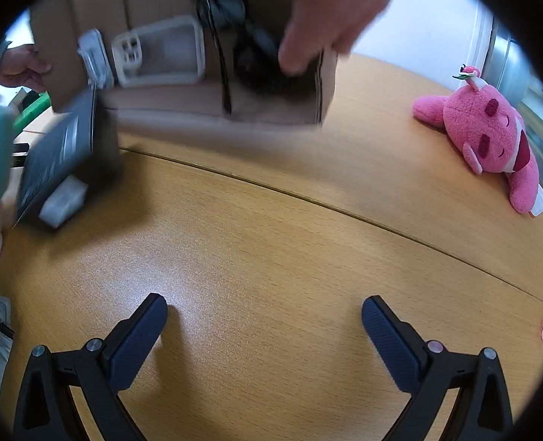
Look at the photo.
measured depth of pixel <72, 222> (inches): 6
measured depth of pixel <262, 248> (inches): 6
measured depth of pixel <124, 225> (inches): 6
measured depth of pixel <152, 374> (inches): 4
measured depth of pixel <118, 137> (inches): 9
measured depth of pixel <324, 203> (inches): 6
